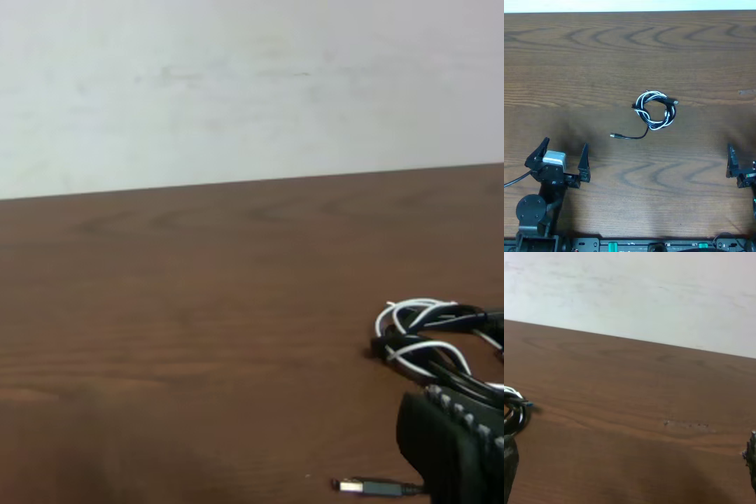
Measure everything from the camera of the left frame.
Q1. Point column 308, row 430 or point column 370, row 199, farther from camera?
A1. point column 370, row 199

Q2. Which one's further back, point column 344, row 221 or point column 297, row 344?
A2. point column 344, row 221

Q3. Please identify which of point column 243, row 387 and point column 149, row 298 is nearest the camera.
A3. point column 243, row 387

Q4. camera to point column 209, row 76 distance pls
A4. 554 mm

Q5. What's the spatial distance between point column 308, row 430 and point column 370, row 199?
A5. 371 mm

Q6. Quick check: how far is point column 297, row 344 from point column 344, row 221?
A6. 222 mm

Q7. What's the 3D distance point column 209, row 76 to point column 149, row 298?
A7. 302 mm

